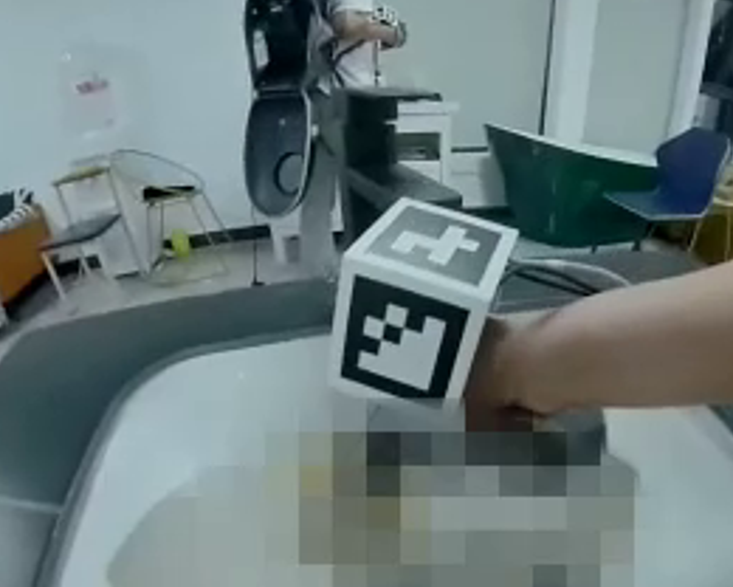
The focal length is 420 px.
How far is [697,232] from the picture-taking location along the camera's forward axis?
2282 millimetres

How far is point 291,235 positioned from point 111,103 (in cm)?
136.9

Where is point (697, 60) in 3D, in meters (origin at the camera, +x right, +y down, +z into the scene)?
(2.202, -1.797, 2.350)

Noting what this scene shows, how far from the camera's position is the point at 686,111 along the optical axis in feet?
8.28

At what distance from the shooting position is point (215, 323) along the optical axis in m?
0.40

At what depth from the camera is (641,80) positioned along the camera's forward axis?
2.54 metres

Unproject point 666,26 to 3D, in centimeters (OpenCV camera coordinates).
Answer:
(194.6, -199.9, 236.4)

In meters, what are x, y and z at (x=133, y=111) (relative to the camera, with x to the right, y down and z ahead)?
(-1.396, -1.098, 2.477)

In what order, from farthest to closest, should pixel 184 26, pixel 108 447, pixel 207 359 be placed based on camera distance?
pixel 184 26 > pixel 207 359 > pixel 108 447

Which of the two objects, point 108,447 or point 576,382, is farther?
point 108,447

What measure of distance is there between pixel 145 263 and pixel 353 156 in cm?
268.1

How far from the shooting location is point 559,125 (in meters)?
2.62

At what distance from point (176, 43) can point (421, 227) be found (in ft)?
9.31

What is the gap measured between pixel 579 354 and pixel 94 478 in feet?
1.05

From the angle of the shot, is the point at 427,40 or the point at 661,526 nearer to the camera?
the point at 661,526

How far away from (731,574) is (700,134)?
235.4 cm

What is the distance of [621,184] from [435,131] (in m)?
1.06

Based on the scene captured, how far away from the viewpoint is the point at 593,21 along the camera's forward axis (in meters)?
2.32

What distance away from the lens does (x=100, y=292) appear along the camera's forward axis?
2.55 metres

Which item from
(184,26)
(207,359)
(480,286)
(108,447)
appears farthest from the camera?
(184,26)

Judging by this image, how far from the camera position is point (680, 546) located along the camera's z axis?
156 mm

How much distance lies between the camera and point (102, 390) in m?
0.34
